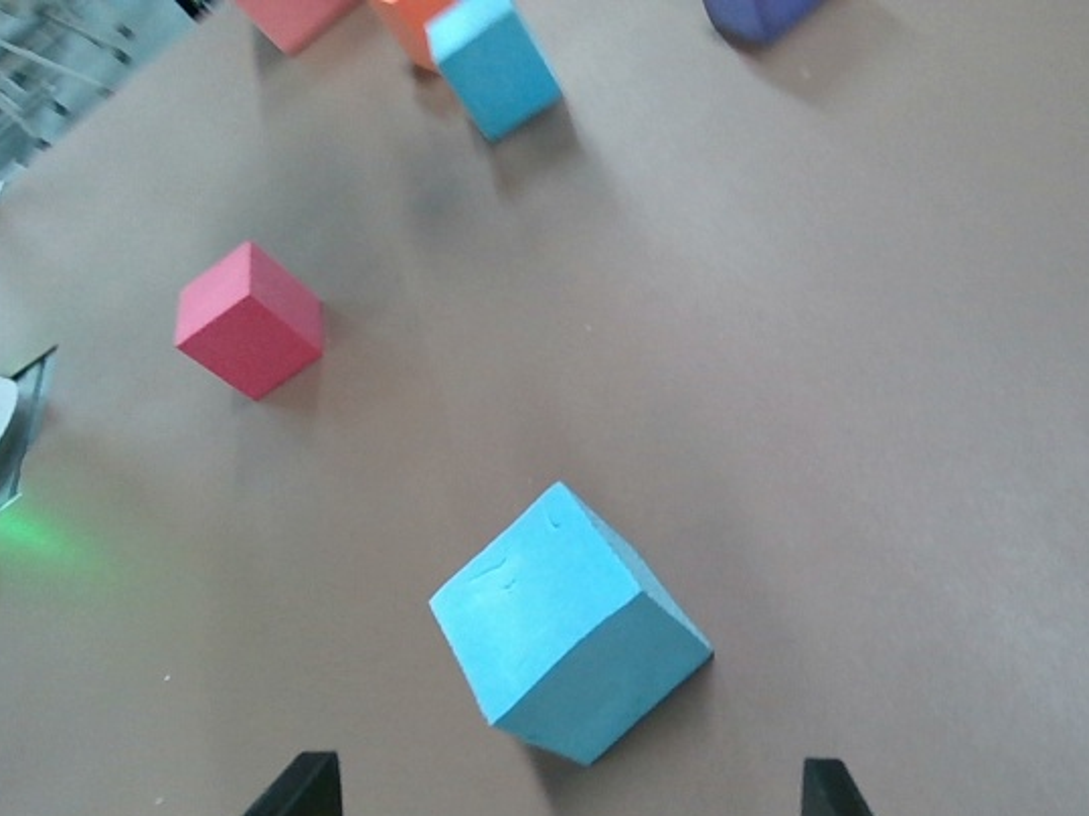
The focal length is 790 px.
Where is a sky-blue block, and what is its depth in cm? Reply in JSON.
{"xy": [569, 638], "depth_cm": 23.9}
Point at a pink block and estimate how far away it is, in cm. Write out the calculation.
Position in the image: (249, 322)
Endpoints: (200, 275), (296, 371)
Size in pixels = sqrt((296 - 200)^2 + (371 - 275)^2) = 136 px
Actual size: about 8.3 cm
Depth = focal length * actual size / size in pixels = 790 * 8.3 / 136 = 48.2 cm
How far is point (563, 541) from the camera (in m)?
0.259
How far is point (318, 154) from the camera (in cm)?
66.0
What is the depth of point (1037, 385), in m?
0.275
